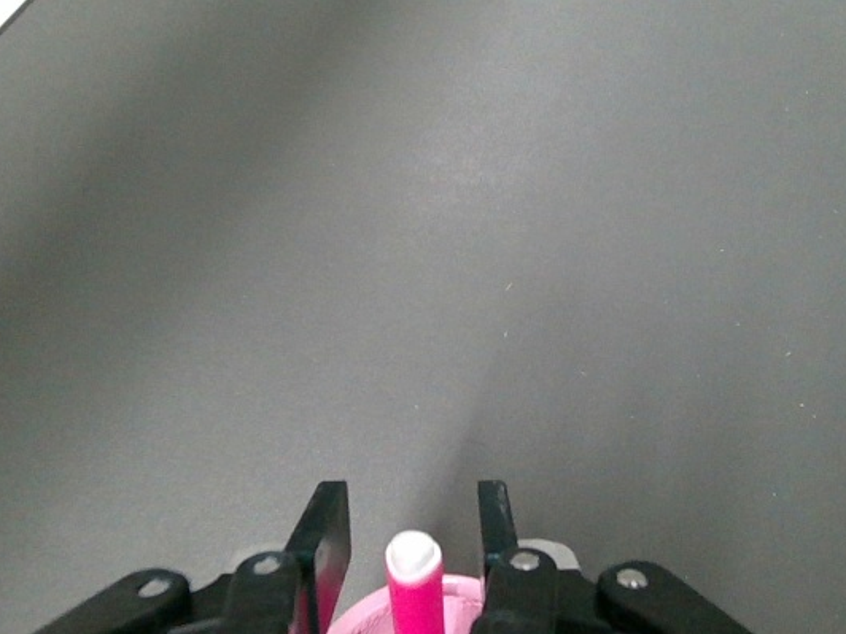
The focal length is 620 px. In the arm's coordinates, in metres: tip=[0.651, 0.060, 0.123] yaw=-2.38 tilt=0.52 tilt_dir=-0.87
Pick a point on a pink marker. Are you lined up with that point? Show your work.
Pink marker: at (414, 610)
Where the gripper would land: (413, 543)
Offset right in the image ~ 0.000 m
Offset up in the image ~ -0.016 m
Image right, in the arm's axes = (cos(yaw), sin(yaw)) = (cos(-2.38), sin(-2.38)) = (-0.724, -0.690)
Image up, in the arm's axes = (-sin(yaw), cos(yaw)) = (0.690, -0.724)
Move = offset right * image right + offset up * image up = 0.000 * (-0.724, -0.690) + (-0.016) * (0.690, -0.724) = (-0.011, 0.012) m
Target = tip + move = (0.651, 0.060) + (-0.011, 0.012) = (0.640, 0.072) m
Distance to move = sqrt((-0.011)**2 + 0.012**2) = 0.016 m
Lined up (within 0.02 m)? 0.016 < 0.02, so yes
